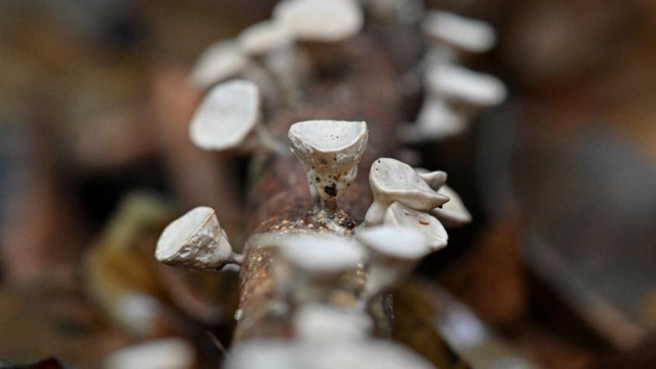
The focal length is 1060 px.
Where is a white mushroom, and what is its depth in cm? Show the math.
Pixel: (232, 120)
Edge pixels: (196, 111), (280, 144)
Apparent size = sqrt((280 - 196)^2 + (144 - 111)^2) = 90 px
Physical size: about 1.2 cm
Depth = focal length * physical size / apparent size = 1060 * 1.2 / 90 = 14.1 cm
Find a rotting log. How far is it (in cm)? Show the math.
Pixel: (291, 178)
Edge pixels: (239, 339), (377, 43)
Apparent size = sqrt((377 - 239)^2 + (339 - 43)^2) = 327 px
Physical size: about 4.3 cm
Depth = focal length * physical size / apparent size = 1060 * 4.3 / 327 = 13.9 cm
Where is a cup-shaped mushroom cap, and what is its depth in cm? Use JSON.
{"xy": [321, 253], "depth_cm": 9.6}
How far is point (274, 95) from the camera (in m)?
0.17
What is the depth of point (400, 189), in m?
0.11
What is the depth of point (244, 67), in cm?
17.4
